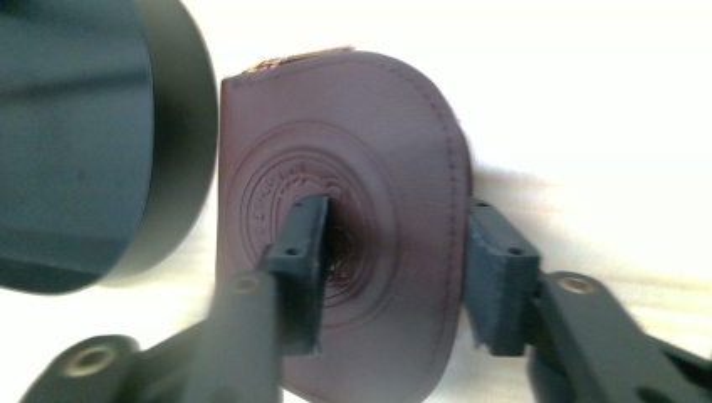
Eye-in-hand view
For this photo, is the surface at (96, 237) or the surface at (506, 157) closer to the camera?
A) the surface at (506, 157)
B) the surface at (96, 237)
A
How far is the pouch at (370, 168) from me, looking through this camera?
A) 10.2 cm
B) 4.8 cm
A
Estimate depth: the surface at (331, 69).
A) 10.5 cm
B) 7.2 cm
A
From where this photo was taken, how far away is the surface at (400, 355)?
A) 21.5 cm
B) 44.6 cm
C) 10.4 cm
C
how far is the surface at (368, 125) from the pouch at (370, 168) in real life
1.2 cm.
